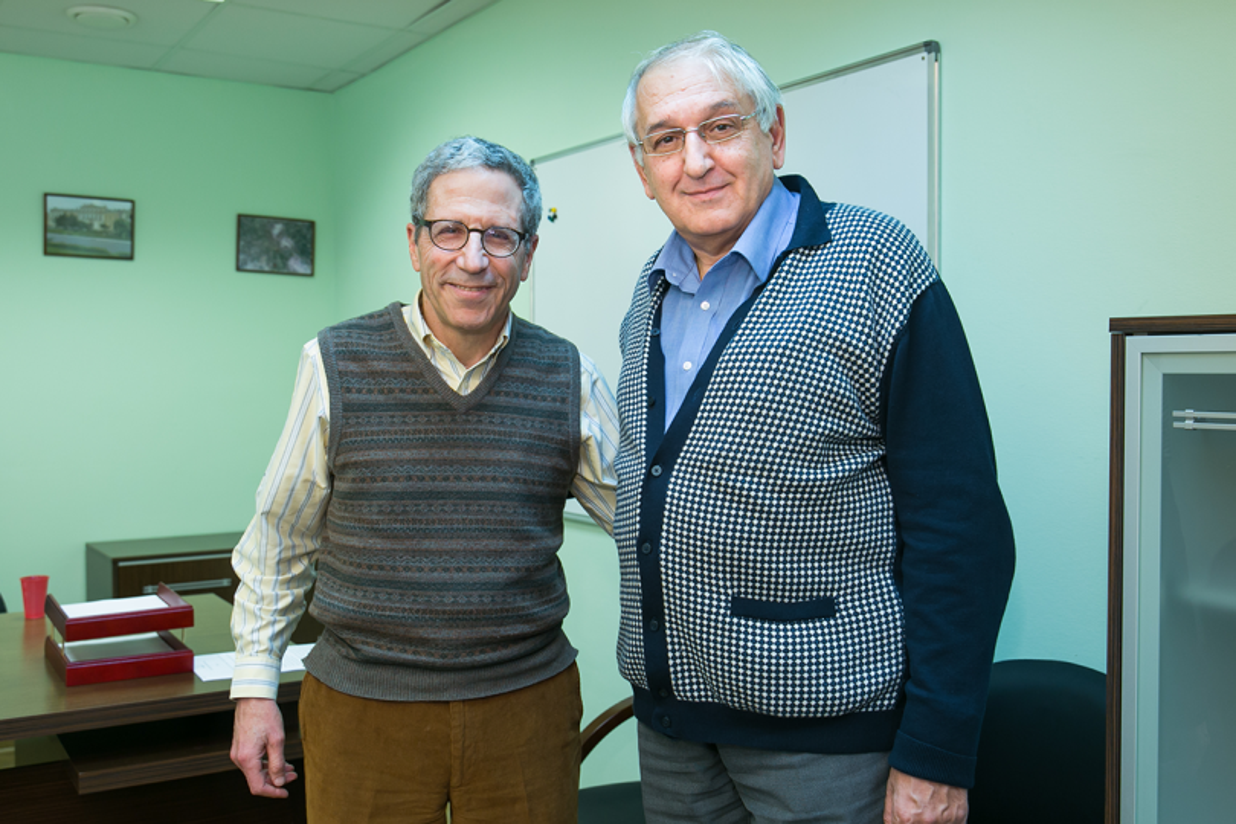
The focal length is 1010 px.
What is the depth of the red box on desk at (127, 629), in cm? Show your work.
Endpoints: (45, 639), (193, 624)
Physical size ≈ 31.2 cm
Size in the image = √((193 − 45)² + (639 − 624)²) = 149 px
Depth = focal length × physical size ÷ size in the image = 1010 × 31.2 ÷ 149 = 211.5 cm
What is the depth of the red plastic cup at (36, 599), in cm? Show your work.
Endpoints: (34, 575), (37, 618)
Physical size ≈ 11.4 cm
Size in the image = √((37 − 34)² + (618 − 575)²) = 43 px
Depth = focal length × physical size ÷ size in the image = 1010 × 11.4 ÷ 43 = 267.8 cm
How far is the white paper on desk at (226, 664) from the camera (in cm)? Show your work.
Endpoints: (193, 669), (306, 655)
Physical size ≈ 24.7 cm
Size in the image = √((306 − 193)² + (669 − 655)²) = 114 px
Depth = focal length × physical size ÷ size in the image = 1010 × 24.7 ÷ 114 = 218.8 cm
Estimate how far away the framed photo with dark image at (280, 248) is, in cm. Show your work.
Endpoints: (236, 244), (314, 244)
Physical size ≈ 37.0 cm
Size in the image = 314 − 236 = 78 px
Depth = focal length × physical size ÷ size in the image = 1010 × 37.0 ÷ 78 = 479.1 cm
